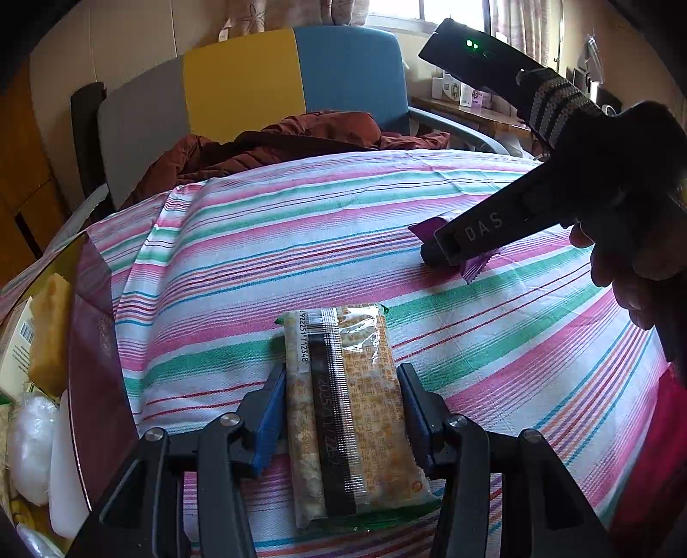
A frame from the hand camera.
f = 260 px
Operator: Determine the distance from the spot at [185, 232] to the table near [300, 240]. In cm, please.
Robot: 13 cm.
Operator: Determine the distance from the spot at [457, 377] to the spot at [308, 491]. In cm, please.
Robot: 9 cm.
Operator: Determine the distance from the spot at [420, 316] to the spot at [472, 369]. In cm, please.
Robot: 4 cm.
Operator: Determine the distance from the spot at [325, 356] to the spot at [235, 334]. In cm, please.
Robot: 6 cm.
